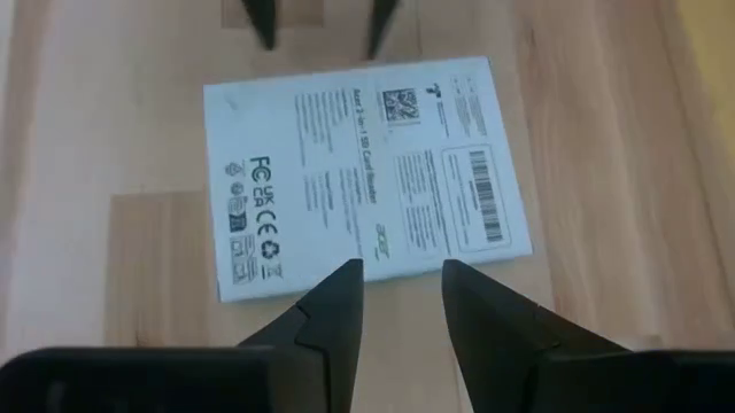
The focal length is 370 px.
Taking depth into account, the spot at column 609, row 293 and the wooden table @ column 597, row 138 are 6.9 cm apart.
Measured from the camera, the spot at column 609, row 293 is 15.6 cm away.
Going straight from the spot at column 111, row 67 to the spot at column 255, row 54 covers 6.2 cm.
The actual distance between the spot at column 473, row 238 and the spot at column 170, row 246 is close to 11.9 cm.
